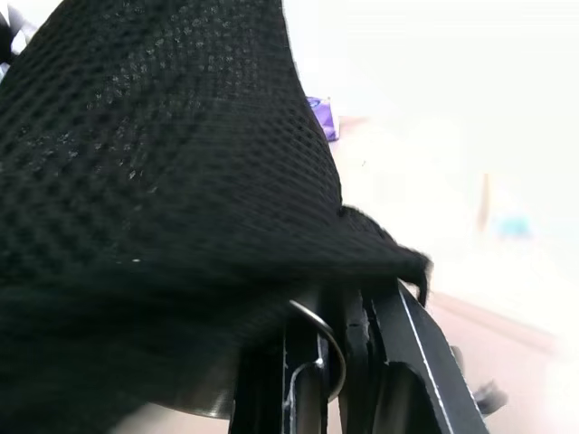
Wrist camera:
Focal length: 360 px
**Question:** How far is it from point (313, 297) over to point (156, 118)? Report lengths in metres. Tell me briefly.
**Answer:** As the crow flies, point (313, 297) to point (156, 118) is 0.043 m.

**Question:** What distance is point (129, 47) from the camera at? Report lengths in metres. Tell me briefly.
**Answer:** From the lens, point (129, 47) is about 0.068 m away.

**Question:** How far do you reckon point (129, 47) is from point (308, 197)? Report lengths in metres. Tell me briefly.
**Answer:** A string stretched from point (129, 47) to point (308, 197) would measure 0.046 m.

